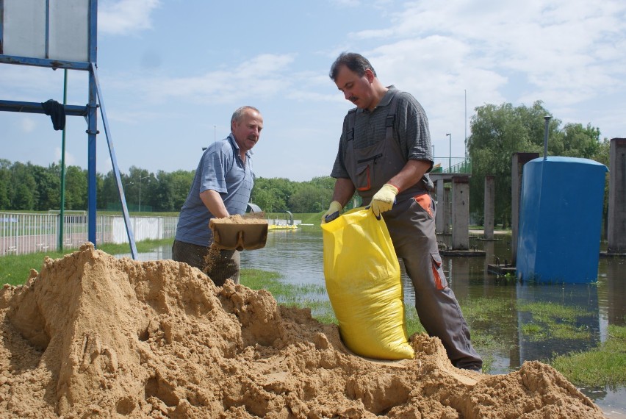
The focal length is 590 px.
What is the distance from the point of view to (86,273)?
9.11 ft

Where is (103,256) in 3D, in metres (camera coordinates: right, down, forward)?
(-1.03, 0.23, 2.90)

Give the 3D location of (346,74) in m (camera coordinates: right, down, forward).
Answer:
(0.20, -0.83, 3.60)

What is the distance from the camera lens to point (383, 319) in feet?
10.6

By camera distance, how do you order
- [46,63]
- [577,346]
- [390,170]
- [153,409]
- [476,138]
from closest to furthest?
[153,409] < [390,170] < [577,346] < [46,63] < [476,138]

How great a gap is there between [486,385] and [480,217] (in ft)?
136

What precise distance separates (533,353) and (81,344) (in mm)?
3720

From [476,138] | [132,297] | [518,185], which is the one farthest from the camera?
[476,138]

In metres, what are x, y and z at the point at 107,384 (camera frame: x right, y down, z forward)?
(-0.85, 0.72, 2.44)

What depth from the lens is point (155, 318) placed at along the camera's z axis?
2.94 meters

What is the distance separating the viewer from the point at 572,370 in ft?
14.0

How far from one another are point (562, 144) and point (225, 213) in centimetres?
3412

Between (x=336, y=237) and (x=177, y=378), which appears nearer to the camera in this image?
(x=177, y=378)

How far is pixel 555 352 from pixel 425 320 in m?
2.00

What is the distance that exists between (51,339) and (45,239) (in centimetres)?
1653

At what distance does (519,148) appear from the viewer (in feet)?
112

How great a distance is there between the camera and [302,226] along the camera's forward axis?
172 feet

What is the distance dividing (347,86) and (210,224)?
1.28 metres

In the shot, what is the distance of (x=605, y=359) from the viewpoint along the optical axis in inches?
179

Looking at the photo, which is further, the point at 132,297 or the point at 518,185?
the point at 518,185

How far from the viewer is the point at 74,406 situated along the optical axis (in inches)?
92.8

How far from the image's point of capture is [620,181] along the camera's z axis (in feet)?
43.9

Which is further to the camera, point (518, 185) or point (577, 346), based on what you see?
point (518, 185)
